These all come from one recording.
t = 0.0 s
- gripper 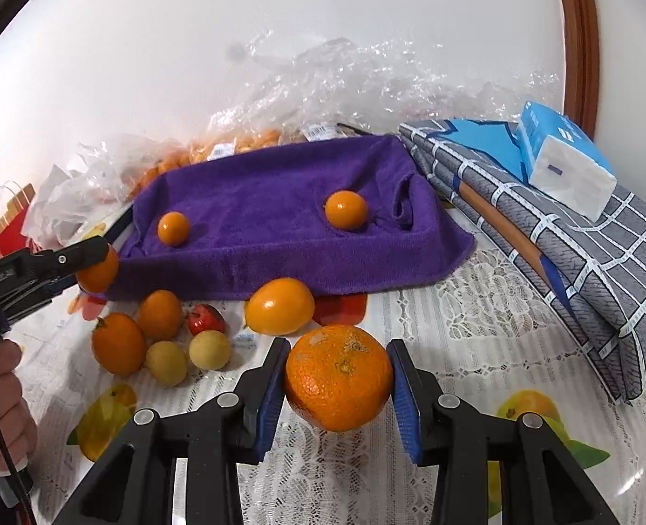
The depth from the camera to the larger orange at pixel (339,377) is 0.08 metres.
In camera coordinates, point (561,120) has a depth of 0.20 metres.
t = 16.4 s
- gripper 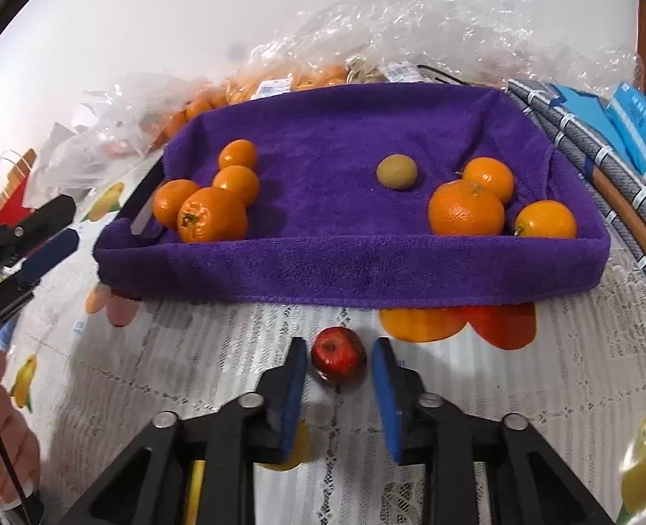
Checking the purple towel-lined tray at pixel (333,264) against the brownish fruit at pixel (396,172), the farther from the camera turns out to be the brownish fruit.
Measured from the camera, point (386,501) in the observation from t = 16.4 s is 0.08 metres away.
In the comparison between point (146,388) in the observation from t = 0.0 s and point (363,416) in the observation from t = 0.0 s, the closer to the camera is point (363,416) in the observation from t = 0.0 s.
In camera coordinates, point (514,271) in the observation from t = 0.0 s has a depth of 0.17 metres.
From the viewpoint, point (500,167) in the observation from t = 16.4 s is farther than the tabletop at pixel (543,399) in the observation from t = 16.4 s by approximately 0.05 metres.
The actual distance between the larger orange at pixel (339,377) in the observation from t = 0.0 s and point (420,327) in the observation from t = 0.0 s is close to 0.09 metres.
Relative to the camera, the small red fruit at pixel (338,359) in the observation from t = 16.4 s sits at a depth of 0.11 metres.
